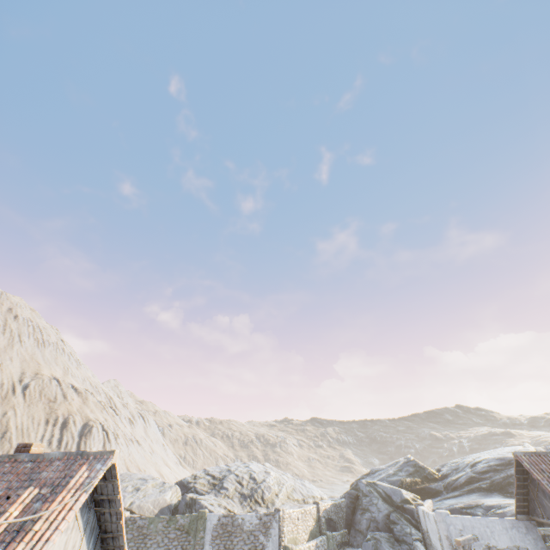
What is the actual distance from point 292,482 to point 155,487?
17126 millimetres

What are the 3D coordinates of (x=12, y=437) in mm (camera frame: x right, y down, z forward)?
(-37710, 23391, 39500)

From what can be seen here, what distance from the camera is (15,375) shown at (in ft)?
173

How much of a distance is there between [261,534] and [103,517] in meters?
17.8

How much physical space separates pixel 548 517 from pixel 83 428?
59823mm

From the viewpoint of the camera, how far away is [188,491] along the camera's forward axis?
1113 inches

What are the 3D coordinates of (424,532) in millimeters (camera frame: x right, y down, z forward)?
(11264, 19333, 20656)

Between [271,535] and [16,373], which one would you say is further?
[16,373]

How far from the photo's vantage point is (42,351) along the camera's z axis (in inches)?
2655

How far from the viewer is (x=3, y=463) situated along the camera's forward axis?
7719 mm

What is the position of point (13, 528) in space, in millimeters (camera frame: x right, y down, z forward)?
(-5717, 5529, 6008)

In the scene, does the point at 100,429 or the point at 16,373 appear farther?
the point at 16,373

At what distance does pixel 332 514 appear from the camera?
26703mm

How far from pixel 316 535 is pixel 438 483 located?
1476cm

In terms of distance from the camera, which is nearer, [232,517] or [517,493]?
[517,493]

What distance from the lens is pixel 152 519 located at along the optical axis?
2125 centimetres

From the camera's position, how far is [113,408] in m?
64.6

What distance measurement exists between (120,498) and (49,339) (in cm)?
8637

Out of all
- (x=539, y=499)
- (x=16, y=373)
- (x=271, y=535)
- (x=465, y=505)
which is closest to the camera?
(x=539, y=499)

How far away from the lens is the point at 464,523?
16672 millimetres

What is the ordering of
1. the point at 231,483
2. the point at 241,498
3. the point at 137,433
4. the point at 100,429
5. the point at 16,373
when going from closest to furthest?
the point at 241,498 → the point at 231,483 → the point at 100,429 → the point at 16,373 → the point at 137,433

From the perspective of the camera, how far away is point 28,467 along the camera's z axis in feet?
25.0

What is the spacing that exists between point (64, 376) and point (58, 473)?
2927 inches
